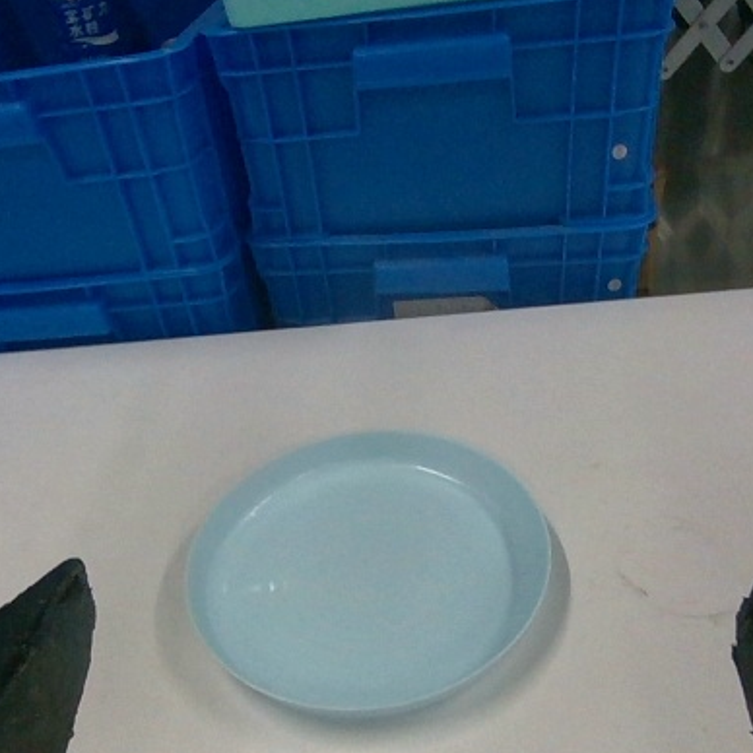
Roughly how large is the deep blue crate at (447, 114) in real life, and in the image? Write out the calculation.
Physical size ≈ 29.4 cm
Endpoints: (239, 130), (659, 98)
Size in pixels = √((659 − 239)² + (130 − 98)²) = 421 px
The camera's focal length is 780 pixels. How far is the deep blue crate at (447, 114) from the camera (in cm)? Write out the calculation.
Distance = focal length × physical size / size in pixels = 780 × 29.4 / 421 = 54.5 cm
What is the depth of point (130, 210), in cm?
57.0
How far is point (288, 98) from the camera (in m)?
0.544
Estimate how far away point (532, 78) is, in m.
0.522
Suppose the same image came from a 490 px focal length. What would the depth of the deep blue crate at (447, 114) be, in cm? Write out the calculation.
Distance = focal length × physical size / size in pixels = 490 × 29.4 / 421 = 34.2 cm
